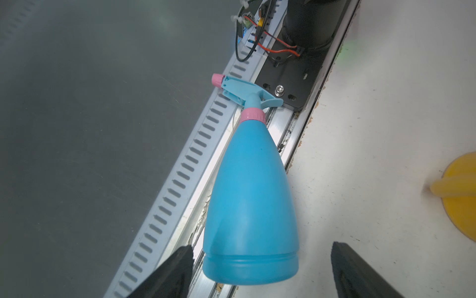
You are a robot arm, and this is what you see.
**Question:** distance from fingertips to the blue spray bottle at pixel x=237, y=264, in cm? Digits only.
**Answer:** 2.4

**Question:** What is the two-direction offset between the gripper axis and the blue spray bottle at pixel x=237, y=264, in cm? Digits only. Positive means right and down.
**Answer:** (-1.2, 2.1)

